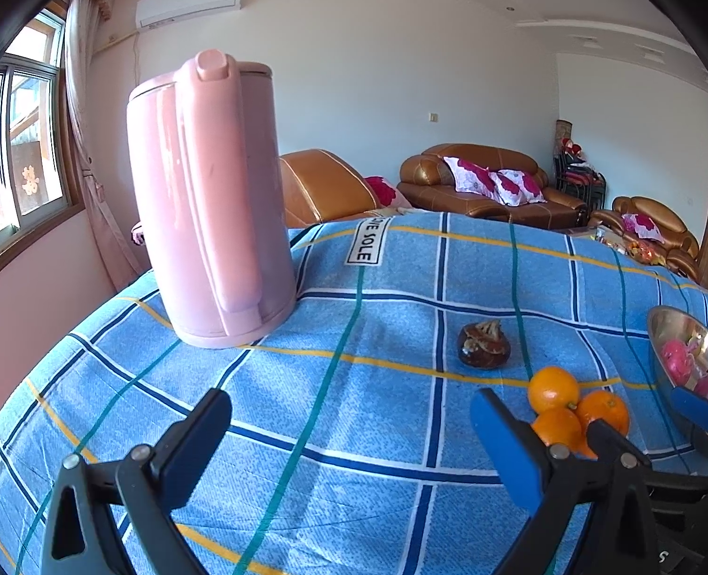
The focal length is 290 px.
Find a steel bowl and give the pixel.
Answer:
(663,326)

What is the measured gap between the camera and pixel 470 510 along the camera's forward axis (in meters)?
0.109

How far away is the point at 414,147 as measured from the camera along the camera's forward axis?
2.449 metres

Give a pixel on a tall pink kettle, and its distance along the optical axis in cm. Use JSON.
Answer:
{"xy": [207, 200], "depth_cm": 12.2}

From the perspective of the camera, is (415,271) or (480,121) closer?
(415,271)

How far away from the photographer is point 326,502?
0.120 metres

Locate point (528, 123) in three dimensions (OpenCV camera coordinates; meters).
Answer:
(2.254, -2.183, 2.787)

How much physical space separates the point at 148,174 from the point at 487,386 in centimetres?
29.1

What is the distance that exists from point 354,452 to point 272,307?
0.475 ft

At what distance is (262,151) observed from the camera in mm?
192

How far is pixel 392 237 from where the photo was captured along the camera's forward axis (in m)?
0.292

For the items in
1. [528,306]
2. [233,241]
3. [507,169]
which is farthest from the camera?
[507,169]

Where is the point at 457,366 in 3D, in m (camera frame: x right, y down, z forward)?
(0.081, 0.060, 0.207)

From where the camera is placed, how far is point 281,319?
25.9 centimetres

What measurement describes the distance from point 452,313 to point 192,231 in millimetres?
224

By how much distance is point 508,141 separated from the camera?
279.1 cm

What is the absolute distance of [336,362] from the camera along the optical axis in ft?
0.680

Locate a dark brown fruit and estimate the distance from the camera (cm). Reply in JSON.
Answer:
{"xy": [483, 345], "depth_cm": 19.3}

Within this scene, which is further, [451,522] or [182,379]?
[182,379]

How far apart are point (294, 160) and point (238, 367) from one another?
1208 mm
